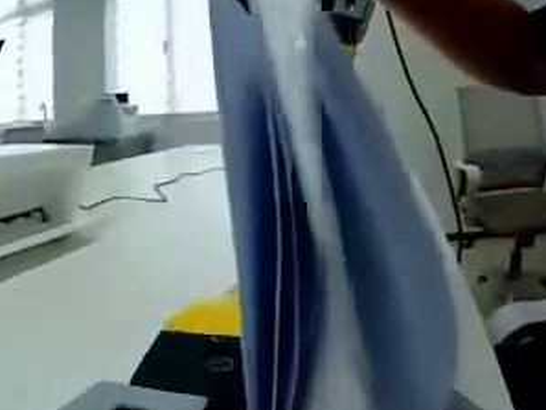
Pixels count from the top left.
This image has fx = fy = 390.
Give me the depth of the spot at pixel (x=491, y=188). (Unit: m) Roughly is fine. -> Looks like 1.54 meters.
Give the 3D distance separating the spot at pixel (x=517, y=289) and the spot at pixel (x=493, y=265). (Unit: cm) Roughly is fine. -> About 29 centimeters.
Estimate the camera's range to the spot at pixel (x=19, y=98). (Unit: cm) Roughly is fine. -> Somewhere near 311 centimeters.
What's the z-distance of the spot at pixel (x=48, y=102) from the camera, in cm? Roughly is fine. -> I'd estimate 299 centimeters.
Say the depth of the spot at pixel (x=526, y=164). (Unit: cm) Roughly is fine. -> Around 147 centimeters.
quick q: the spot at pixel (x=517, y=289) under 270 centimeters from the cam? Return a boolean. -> True
